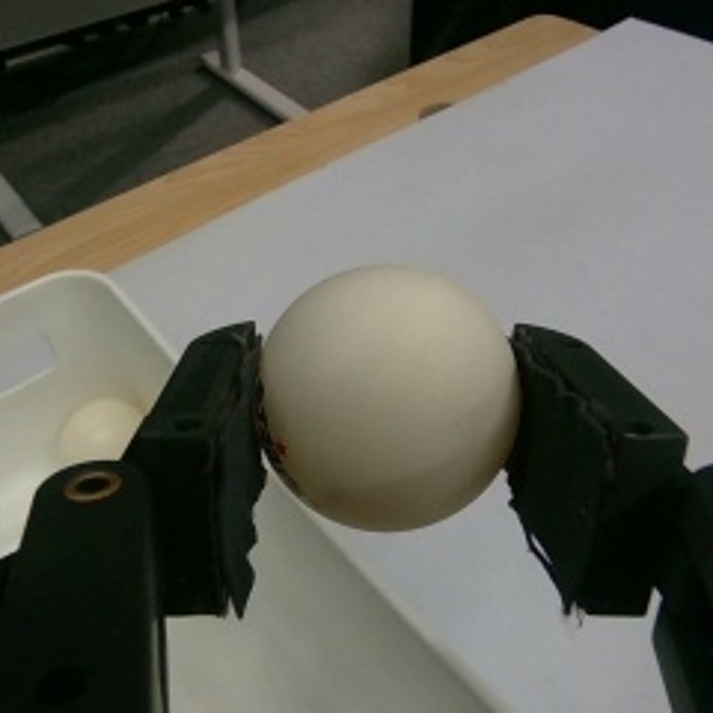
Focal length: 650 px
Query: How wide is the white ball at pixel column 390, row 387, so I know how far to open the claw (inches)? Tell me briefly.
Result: The white ball at pixel column 390, row 387 measures 1.5 in across.
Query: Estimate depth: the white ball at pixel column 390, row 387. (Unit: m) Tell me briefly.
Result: The depth of the white ball at pixel column 390, row 387 is 0.089 m.
